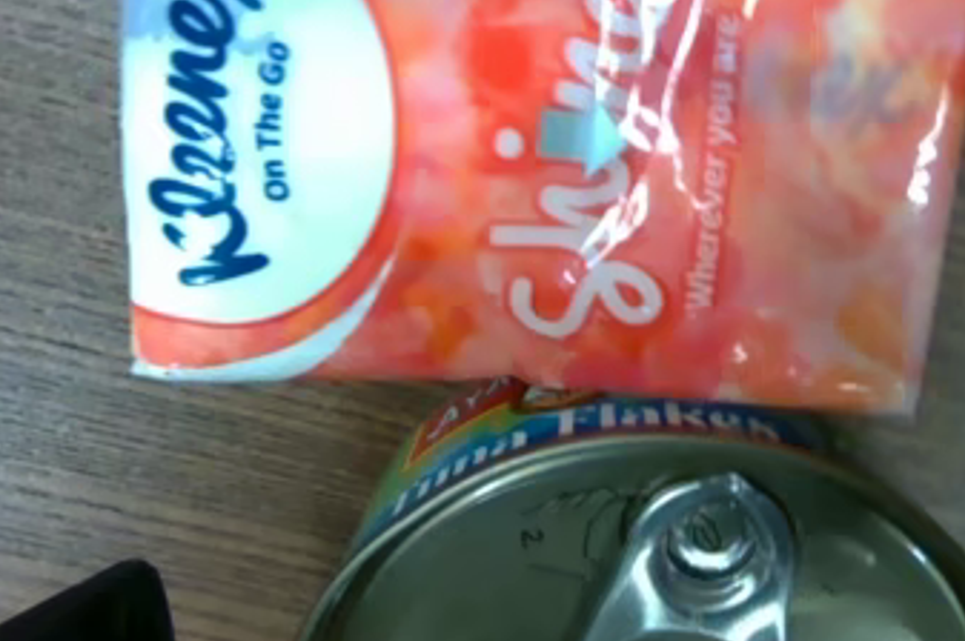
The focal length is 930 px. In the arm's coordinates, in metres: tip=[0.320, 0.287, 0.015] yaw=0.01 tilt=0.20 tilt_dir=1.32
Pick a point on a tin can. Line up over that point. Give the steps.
Tin can: at (671, 628)
Spot straight below the gripper: (616, 609)
Offset right in the picture ≈ 0.005 m
Offset up in the picture ≈ 0.003 m
Picture right, in the arm's axes = (cos(yaw), sin(yaw)) = (cos(0.01), sin(0.01)) = (1.000, 0.010)
Picture up, in the arm's axes = (-sin(yaw), cos(yaw)) = (-0.010, 1.000)
Move = offset right × picture right + offset up × picture up = 0.005 × (1.000, 0.010) + 0.003 × (-0.010, 1.000) = (0.005, 0.003) m
Goal = tip + move = (0.320, 0.287) + (0.005, 0.003) = (0.325, 0.290) m
Length of the move = √(0.005² + 0.003²) = 0.006 m
Lined up before the move (within 0.02 m)? 0.006 < 0.02, so yes
